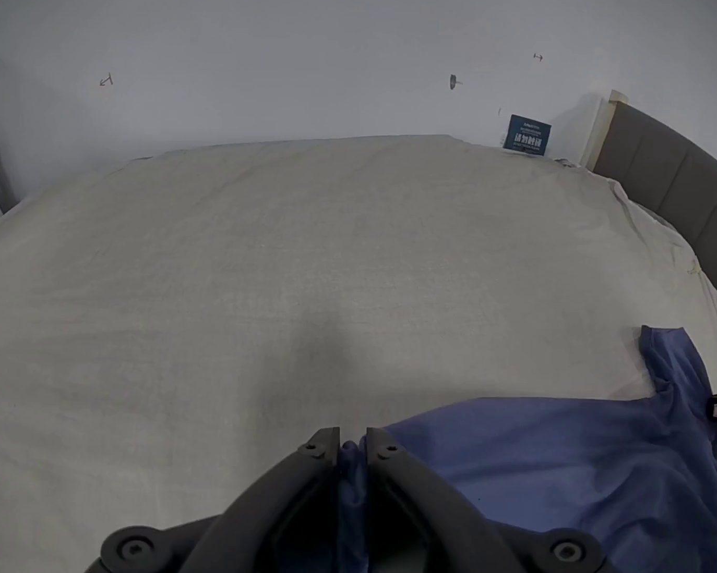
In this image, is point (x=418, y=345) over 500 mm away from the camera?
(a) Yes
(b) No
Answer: (b)
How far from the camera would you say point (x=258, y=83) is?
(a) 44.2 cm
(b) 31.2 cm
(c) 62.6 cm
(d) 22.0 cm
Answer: (c)
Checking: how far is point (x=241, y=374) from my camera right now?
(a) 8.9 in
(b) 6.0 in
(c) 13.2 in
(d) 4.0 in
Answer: (a)
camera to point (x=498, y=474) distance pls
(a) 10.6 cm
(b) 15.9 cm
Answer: (b)
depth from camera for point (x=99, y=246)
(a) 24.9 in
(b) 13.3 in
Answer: (b)
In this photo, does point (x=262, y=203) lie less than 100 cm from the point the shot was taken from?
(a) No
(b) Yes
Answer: (b)
